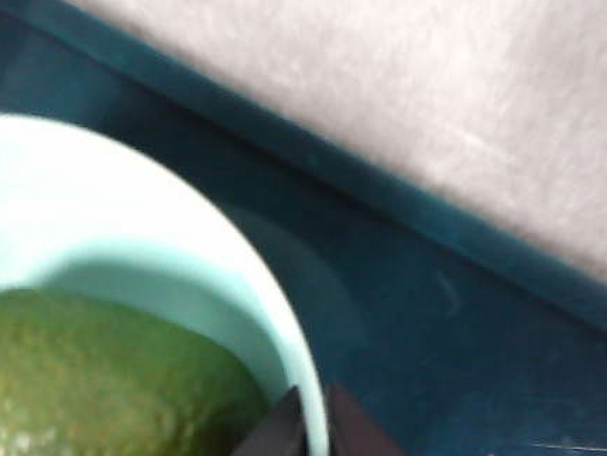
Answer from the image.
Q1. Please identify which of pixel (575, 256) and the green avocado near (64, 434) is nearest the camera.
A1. the green avocado near (64, 434)

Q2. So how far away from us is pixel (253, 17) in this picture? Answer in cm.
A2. about 16.8 centimetres

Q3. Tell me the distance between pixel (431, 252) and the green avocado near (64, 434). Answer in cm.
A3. about 9.0 centimetres

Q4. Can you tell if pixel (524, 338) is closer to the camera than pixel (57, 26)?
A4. yes

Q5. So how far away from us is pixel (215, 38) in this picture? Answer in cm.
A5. about 16.9 centimetres

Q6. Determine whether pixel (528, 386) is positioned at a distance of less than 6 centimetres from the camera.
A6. no

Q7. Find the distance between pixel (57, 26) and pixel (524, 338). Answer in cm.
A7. about 14.3 centimetres

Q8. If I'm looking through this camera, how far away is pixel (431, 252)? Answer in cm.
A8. about 15.3 centimetres

